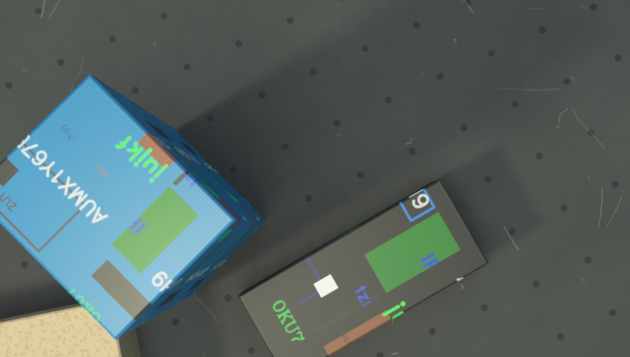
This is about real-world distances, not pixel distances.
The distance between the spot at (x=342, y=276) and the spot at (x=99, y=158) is 16 cm.
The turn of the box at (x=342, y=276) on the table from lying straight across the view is 30 deg.
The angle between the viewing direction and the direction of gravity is 3 deg.
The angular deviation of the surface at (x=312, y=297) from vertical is 90 deg.
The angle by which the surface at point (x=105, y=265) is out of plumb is 90 deg.
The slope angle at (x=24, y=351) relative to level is 0 deg.
